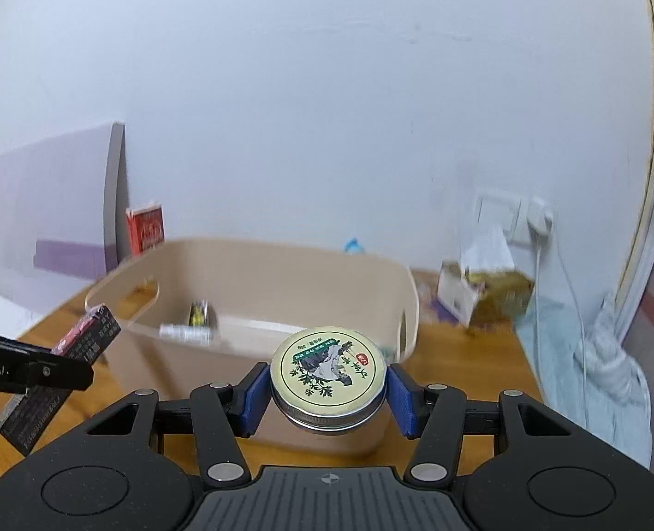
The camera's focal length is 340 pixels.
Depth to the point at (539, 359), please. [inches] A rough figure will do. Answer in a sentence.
From the viewpoint of this photo, the point at (539, 359) is 19 inches away.
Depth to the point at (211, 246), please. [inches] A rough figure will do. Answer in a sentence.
From the viewpoint of this photo, the point at (211, 246) is 17 inches away.
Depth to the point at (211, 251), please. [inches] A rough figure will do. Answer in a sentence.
From the viewpoint of this photo, the point at (211, 251) is 17 inches away.
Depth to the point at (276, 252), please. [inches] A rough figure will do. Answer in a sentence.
From the viewpoint of this photo, the point at (276, 252) is 16 inches away.
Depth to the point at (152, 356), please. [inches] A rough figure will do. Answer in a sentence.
From the viewpoint of this photo, the point at (152, 356) is 9 inches away.
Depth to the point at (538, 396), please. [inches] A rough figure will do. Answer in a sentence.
From the viewpoint of this photo, the point at (538, 396) is 13 inches away.
